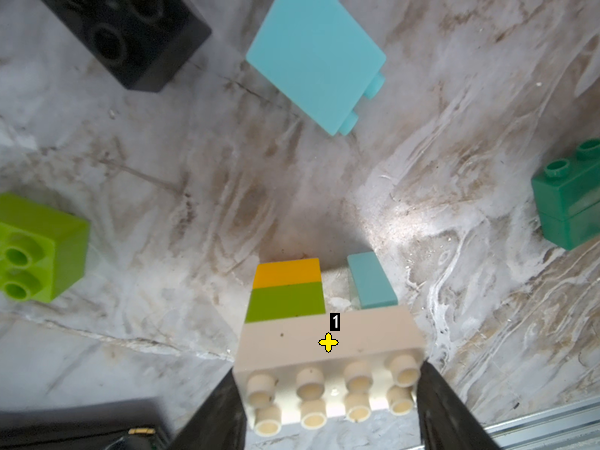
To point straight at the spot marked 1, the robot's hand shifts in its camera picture up.
